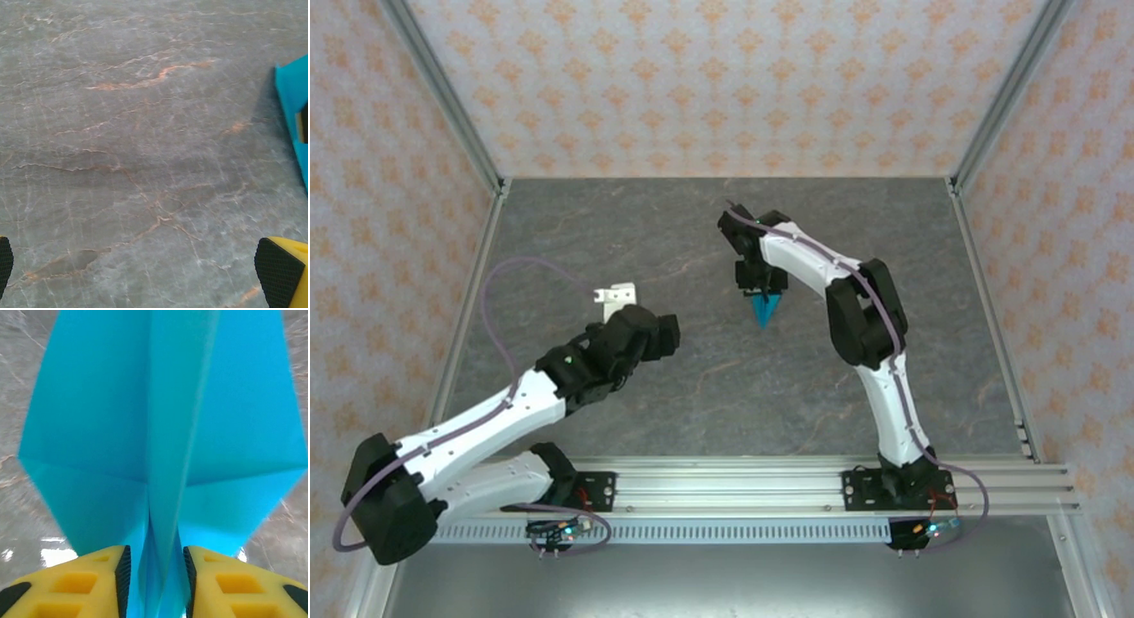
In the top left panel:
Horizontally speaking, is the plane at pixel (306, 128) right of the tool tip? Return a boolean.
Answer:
True
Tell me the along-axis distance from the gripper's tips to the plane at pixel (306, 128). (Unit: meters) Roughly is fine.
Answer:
0.17 m.
